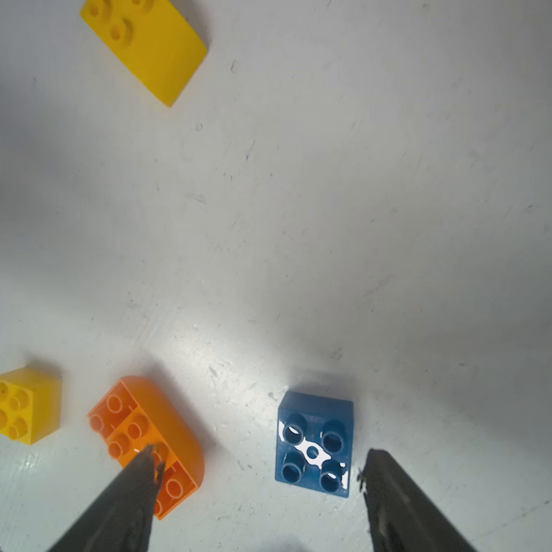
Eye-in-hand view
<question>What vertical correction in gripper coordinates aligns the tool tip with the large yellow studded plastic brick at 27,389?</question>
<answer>down 39 millimeters</answer>
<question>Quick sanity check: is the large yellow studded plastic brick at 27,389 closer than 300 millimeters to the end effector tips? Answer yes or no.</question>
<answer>yes</answer>
